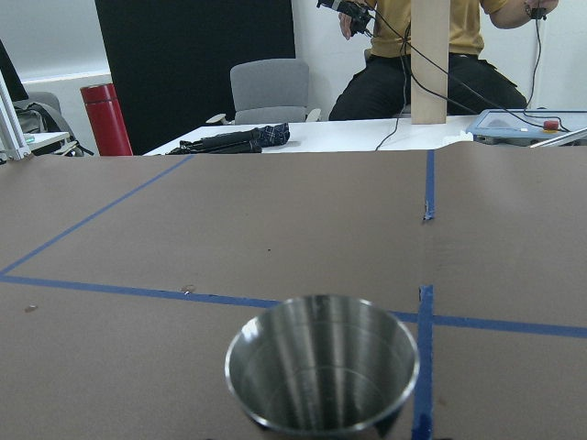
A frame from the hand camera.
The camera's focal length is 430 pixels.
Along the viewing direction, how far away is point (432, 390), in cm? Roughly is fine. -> Around 24 centimeters.
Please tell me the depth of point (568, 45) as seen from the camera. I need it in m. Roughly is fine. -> 2.10 meters or so.
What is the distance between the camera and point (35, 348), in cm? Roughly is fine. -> 31 centimeters, roughly.
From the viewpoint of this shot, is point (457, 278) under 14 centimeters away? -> No
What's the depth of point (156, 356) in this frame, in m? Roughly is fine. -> Roughly 0.29 meters from the viewpoint.
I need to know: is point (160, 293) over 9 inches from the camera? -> Yes
